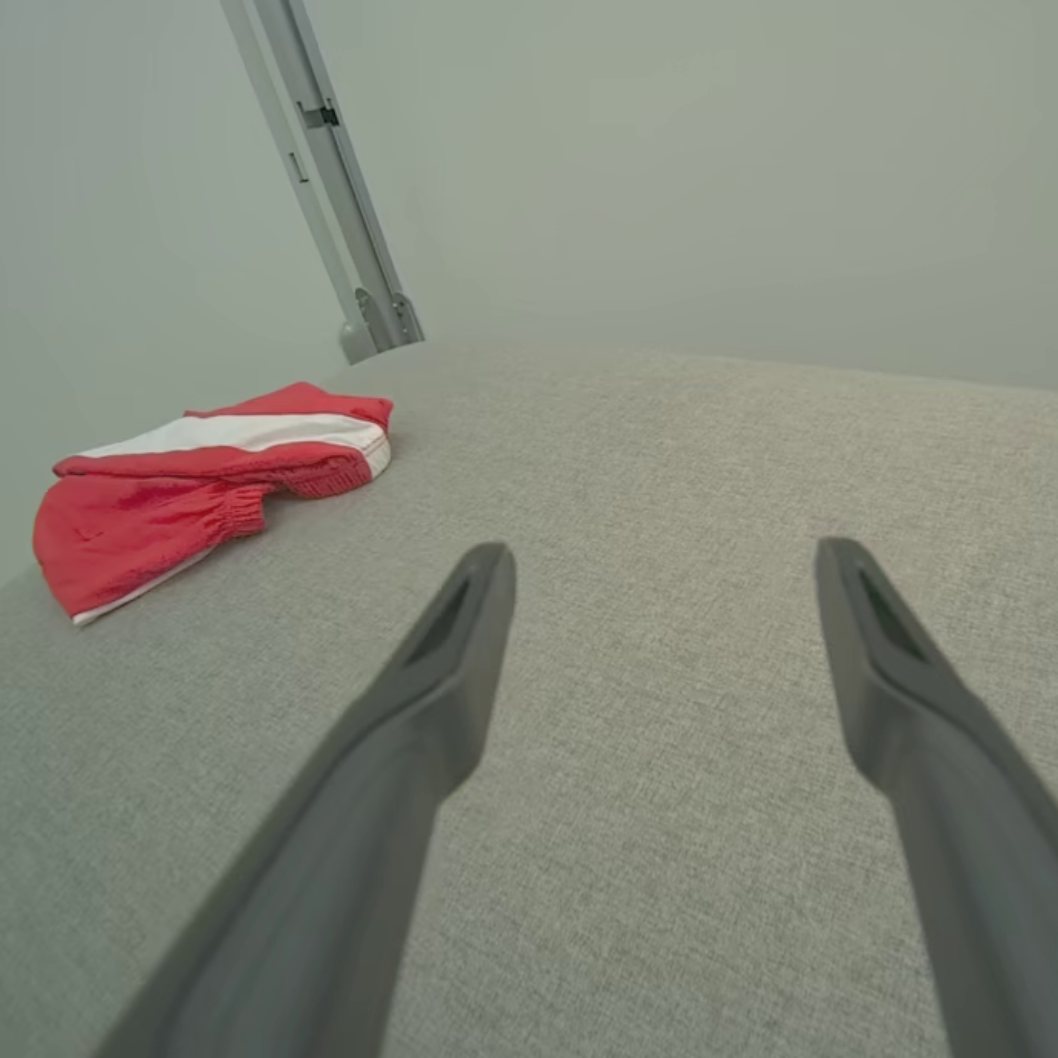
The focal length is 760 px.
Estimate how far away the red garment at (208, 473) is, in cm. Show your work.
Physical size ≈ 19.9 cm
Endpoints: (39, 559), (363, 396)
Size in the image = √((363 − 39)² + (559 − 396)²) = 363 px
Distance from the camera = focal length × physical size / size in the image = 760 × 19.9 / 363 = 41.7 cm
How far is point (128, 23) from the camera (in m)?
0.76
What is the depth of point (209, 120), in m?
0.85
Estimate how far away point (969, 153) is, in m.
0.69
